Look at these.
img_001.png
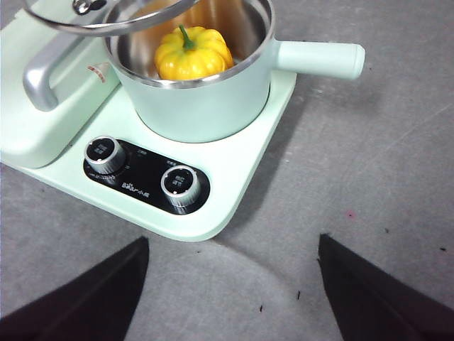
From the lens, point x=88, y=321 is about 81 millimetres away.
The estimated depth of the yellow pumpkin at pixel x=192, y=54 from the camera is 318 millimetres.
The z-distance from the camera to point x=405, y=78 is 422 millimetres.
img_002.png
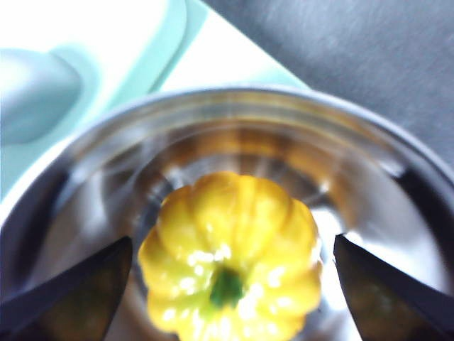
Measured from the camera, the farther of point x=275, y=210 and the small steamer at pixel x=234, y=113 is point x=275, y=210.
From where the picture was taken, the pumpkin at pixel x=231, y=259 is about 113 millimetres away.
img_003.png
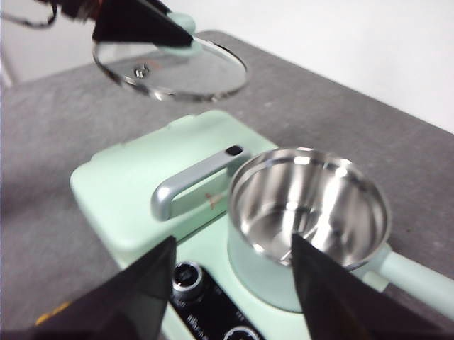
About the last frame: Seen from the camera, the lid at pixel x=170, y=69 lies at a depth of 293 millimetres.
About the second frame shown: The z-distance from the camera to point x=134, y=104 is 80 millimetres.
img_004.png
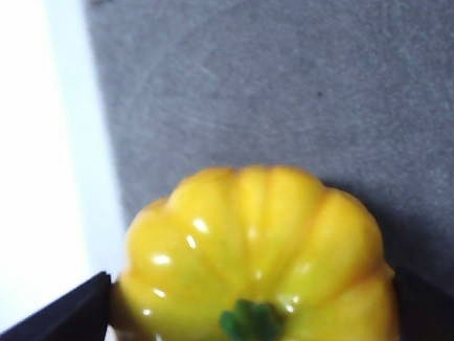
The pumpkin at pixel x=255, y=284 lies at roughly 103 millimetres from the camera.
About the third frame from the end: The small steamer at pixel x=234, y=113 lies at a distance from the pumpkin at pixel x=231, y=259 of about 53 millimetres.
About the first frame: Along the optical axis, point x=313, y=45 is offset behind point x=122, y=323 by 193 millimetres.
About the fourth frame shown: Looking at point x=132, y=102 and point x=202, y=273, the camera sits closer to point x=202, y=273.
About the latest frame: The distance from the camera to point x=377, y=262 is 109 millimetres.
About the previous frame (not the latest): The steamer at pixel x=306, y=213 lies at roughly 382 millimetres from the camera.
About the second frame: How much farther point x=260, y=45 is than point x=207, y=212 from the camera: 96 millimetres.
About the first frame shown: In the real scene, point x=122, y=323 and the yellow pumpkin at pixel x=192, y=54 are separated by 271 millimetres, point to point.
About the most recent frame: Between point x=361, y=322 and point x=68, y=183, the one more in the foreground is point x=361, y=322.
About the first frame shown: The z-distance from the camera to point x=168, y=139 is 332 millimetres.
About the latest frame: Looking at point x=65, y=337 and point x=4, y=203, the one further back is point x=4, y=203.
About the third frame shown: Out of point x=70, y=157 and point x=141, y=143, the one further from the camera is point x=70, y=157.
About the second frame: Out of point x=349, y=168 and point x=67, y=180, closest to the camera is point x=67, y=180.
